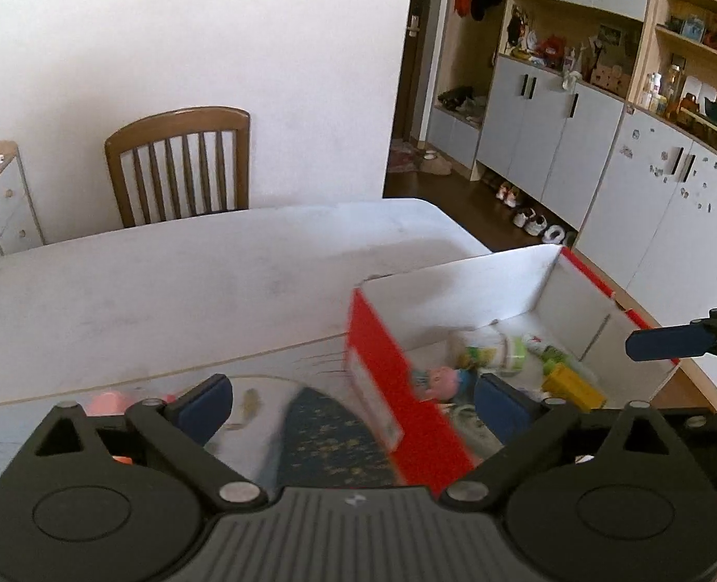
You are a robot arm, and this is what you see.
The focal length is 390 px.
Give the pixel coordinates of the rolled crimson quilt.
This image doesn't seem to have a rolled crimson quilt in it.
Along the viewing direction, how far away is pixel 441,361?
Its depth is about 404 mm.
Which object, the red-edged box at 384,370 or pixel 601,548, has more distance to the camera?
The red-edged box at 384,370, it's more distant.
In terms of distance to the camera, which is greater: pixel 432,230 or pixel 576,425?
Pixel 432,230 lies farther out.
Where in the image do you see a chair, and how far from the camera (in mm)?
182,163, 1065 mm
